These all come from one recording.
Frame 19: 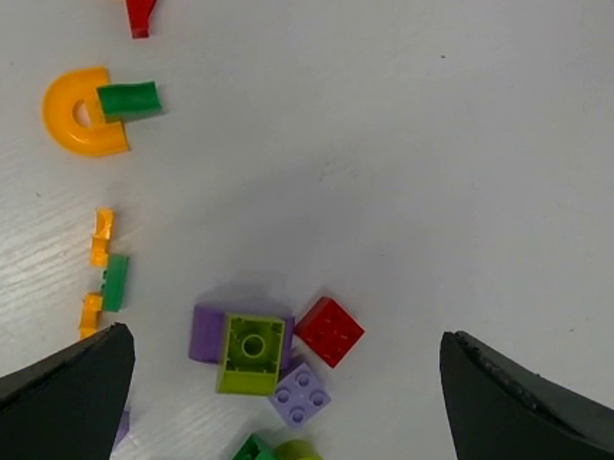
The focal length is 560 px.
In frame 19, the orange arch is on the left.
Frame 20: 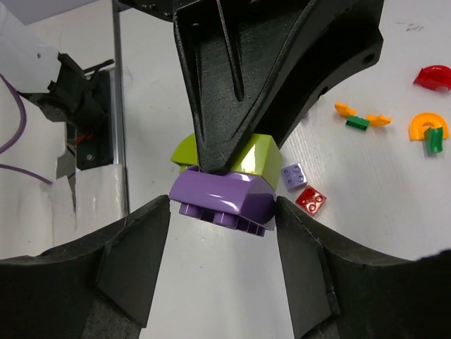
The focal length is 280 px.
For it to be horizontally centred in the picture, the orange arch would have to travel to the left.
